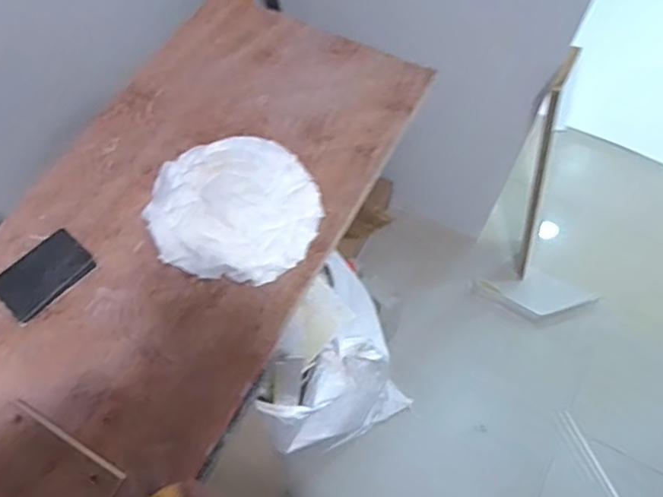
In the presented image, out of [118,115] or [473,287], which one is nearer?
[118,115]

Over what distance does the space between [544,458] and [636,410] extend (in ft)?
0.929

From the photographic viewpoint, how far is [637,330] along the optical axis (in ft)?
4.917

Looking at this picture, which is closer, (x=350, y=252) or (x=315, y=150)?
(x=315, y=150)

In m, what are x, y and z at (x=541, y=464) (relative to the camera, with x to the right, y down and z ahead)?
(0.463, 0.478, 1.355)

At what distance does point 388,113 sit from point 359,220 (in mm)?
777

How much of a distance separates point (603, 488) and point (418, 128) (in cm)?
92.1

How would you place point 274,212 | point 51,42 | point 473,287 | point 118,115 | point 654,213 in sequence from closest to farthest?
point 274,212 < point 118,115 < point 51,42 < point 473,287 < point 654,213

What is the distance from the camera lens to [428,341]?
151.7 centimetres

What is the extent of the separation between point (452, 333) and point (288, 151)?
0.970 m

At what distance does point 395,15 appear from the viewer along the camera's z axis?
4.452 ft

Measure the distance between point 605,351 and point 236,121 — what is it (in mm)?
1171

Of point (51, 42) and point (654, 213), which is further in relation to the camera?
point (654, 213)

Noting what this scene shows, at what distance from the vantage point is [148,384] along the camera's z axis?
0.561m

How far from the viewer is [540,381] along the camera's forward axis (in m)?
1.495

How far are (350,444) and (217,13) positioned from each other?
1000 millimetres

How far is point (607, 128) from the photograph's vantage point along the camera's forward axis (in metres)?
1.849

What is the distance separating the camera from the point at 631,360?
1480 mm

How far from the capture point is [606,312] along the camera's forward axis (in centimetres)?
153.0

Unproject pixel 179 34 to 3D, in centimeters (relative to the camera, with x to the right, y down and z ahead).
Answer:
(-20.3, -28.4, 79.3)

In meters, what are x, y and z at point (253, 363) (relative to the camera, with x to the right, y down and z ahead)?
(-0.075, 0.110, 0.573)

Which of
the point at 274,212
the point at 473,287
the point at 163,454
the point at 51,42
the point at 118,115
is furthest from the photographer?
the point at 473,287

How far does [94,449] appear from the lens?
0.528m
